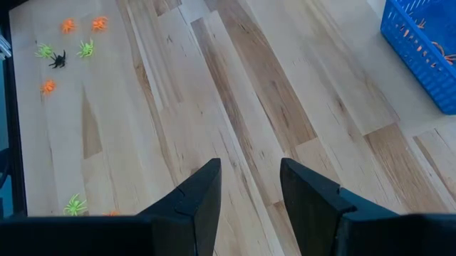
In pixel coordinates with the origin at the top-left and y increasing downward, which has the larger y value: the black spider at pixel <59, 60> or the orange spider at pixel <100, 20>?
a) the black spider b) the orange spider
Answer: a
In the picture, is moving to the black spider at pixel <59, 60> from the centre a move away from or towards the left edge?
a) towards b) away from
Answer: a
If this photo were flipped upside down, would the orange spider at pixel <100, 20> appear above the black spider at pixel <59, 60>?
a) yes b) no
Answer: b
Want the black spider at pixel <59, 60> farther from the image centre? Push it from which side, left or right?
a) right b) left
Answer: a
